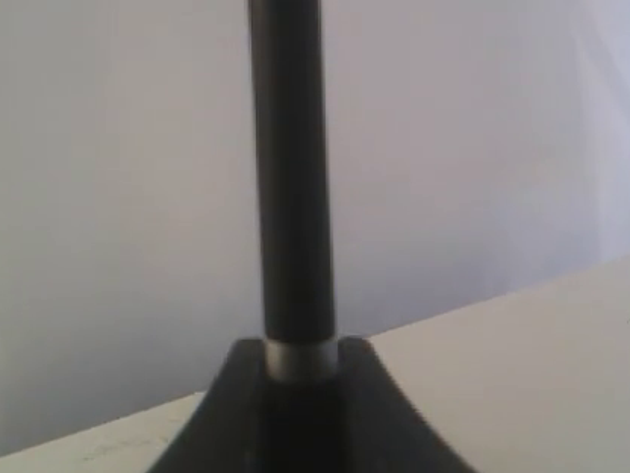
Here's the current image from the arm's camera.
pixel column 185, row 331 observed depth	0.580 m
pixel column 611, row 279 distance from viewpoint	0.587 m
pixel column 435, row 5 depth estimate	0.530 m
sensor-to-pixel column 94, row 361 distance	0.572 m
